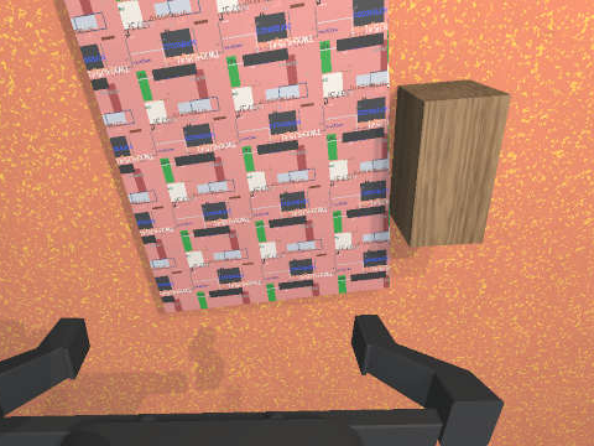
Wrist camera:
| depth reading for the book at [248, 141] | 24.8 cm |
| the block at [446, 160] distance from viewpoint | 23.0 cm |
| farther item, the spot at [588, 390] vs the spot at [553, 274] | the spot at [588, 390] |
| lens-to-spot at [499, 219] distance | 30.5 cm |
| camera range to the spot at [173, 265] | 28.5 cm |
| estimated depth of the spot at [380, 201] | 27.2 cm |
